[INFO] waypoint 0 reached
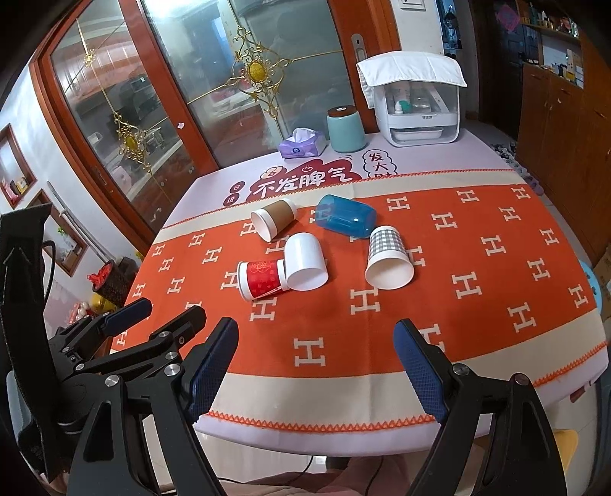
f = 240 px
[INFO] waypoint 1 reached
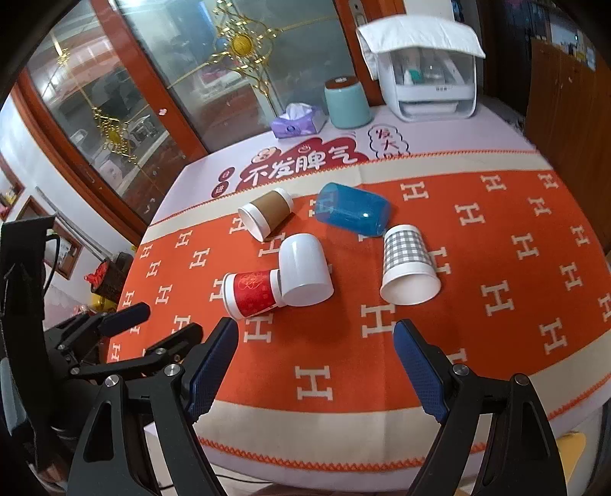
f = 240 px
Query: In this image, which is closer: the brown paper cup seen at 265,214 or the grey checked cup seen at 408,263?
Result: the grey checked cup
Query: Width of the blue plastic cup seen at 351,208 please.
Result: about 6.8 cm
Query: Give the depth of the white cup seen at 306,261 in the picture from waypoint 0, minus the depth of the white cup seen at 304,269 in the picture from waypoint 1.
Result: 7.5 cm
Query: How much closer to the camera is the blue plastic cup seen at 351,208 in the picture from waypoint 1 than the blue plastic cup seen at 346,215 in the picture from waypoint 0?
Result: 8.9 cm
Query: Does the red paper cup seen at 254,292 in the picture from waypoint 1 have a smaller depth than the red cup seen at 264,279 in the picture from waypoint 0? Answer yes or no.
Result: yes
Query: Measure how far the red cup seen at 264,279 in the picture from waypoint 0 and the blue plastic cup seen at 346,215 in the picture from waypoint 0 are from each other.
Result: about 18.9 cm
